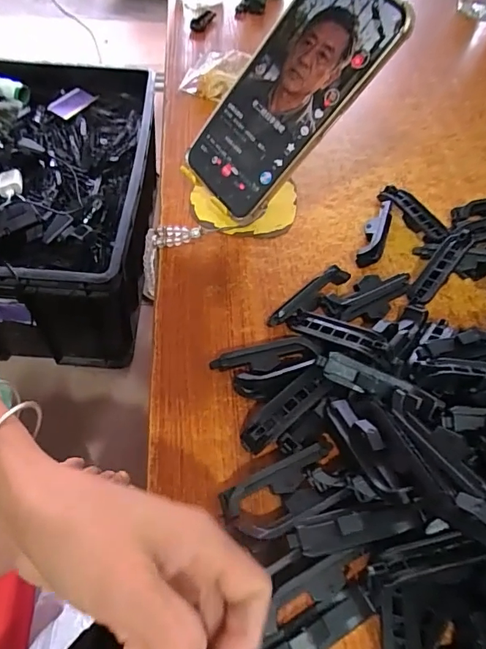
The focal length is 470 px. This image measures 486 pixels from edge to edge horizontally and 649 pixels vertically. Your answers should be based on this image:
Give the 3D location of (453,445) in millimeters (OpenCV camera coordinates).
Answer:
(108, 62, 259)

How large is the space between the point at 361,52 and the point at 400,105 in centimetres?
24.0

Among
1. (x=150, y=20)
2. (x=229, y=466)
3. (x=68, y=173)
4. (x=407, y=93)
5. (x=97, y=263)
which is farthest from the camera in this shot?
(x=150, y=20)

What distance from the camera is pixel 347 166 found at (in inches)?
17.61

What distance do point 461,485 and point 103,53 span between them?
73.89 inches

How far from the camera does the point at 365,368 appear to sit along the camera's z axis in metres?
0.300

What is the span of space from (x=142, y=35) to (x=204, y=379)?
1749mm

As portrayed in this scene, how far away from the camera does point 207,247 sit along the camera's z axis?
1.231 ft

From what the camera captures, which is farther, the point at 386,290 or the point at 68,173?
the point at 68,173

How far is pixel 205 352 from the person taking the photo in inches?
12.79

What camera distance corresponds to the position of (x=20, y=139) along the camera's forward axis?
891 millimetres

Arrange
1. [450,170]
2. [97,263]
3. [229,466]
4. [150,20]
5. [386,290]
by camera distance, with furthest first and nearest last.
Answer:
[150,20], [97,263], [450,170], [386,290], [229,466]

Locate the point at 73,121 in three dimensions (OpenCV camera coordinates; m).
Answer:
(-0.366, -0.437, 0.947)

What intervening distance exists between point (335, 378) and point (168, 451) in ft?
0.372

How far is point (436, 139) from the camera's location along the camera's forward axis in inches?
19.39

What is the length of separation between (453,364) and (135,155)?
76.7 cm

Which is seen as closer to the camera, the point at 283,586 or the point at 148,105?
the point at 283,586

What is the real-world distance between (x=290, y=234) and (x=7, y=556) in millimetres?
355

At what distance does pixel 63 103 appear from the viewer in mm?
986

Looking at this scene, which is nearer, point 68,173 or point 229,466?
point 229,466

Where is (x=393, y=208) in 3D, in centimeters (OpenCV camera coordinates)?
(12.9, -10.2, 41.5)

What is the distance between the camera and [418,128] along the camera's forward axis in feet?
1.620

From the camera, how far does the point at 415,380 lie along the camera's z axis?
1.003ft
